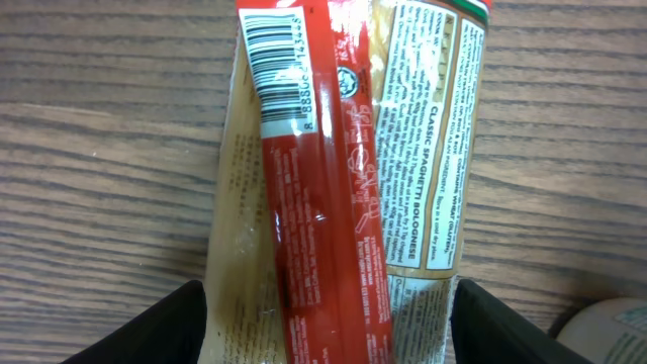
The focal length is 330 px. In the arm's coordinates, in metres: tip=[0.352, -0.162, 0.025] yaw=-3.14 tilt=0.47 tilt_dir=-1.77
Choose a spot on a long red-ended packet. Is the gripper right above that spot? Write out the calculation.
Long red-ended packet: at (336, 311)
Going straight down, the gripper lands at: (321, 299)
Gap right in the picture ≈ 0.002 m
Gap up in the picture ≈ 0.001 m
Picture right, in the arm's axes = (cos(yaw), sin(yaw)) = (cos(-3.14), sin(-3.14)) = (-1.000, -0.002)
Picture up, in the arm's axes = (-sin(yaw), cos(yaw)) = (0.002, -1.000)
Move = gap right × picture right + gap up × picture up = 0.002 × (-1.000, -0.002) + 0.001 × (0.002, -1.000) = (-0.002, -0.001) m
Target = tip + move = (0.352, -0.162) + (-0.002, -0.001) = (0.350, -0.163) m
Length of the move = √((-0.002)² + (-0.001)²) = 0.002 m
Lined up (within 0.02 m)? 0.002 < 0.02, so yes
